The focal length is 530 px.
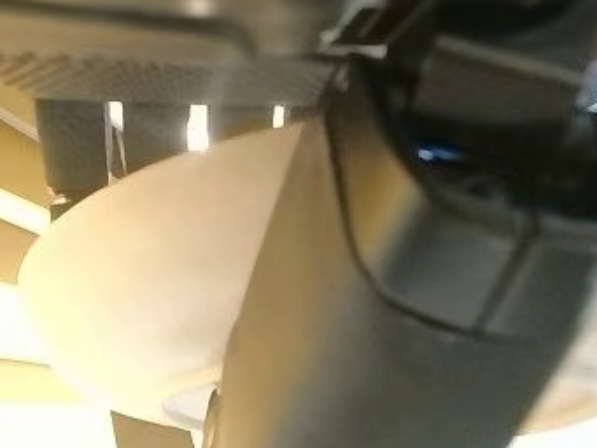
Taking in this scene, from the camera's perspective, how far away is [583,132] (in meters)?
0.07

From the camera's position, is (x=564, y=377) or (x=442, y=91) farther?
(x=564, y=377)

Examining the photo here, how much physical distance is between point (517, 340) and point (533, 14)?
1.42 inches

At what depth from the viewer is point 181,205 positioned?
9.2 centimetres

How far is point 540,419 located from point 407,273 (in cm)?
12.5

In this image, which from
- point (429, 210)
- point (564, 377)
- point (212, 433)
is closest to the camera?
point (429, 210)

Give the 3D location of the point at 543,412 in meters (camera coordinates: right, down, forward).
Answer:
(0.066, 0.052, 0.155)

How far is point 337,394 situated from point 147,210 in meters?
0.05

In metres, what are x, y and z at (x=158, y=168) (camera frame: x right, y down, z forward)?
(-0.025, -0.010, 0.093)

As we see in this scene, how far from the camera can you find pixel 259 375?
79 millimetres

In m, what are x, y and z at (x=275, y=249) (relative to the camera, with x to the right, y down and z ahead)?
(-0.003, 0.004, 0.078)

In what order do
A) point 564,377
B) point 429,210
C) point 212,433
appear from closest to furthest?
point 429,210
point 212,433
point 564,377

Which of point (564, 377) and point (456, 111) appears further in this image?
point (564, 377)

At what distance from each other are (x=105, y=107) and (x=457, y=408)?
7.7 cm

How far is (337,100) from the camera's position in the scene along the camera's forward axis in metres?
0.06

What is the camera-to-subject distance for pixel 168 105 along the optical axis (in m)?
0.08

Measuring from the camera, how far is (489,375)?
6.9 centimetres

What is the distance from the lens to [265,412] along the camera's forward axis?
77 millimetres

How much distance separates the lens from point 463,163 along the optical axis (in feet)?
0.19

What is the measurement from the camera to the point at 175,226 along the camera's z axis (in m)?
0.09

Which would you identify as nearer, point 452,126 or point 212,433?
point 452,126

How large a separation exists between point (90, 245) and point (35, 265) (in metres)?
0.01

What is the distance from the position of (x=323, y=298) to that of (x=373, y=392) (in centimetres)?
1.3
